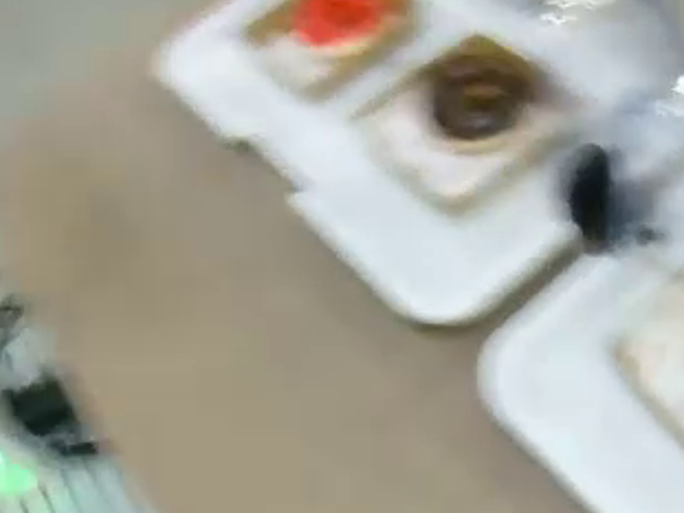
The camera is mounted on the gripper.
Prompt: Please tell me the depth of the spot at pixel x=212, y=254 as seen from the camera.
Response: 670 mm.

Prompt: Which one is closer up, the spot at pixel x=84, y=362 or the spot at pixel x=18, y=34?
Response: The spot at pixel x=84, y=362.

Prompt: Which would the camera see as farther away: the spot at pixel x=368, y=443 or the spot at pixel x=348, y=71?
Response: The spot at pixel x=348, y=71.

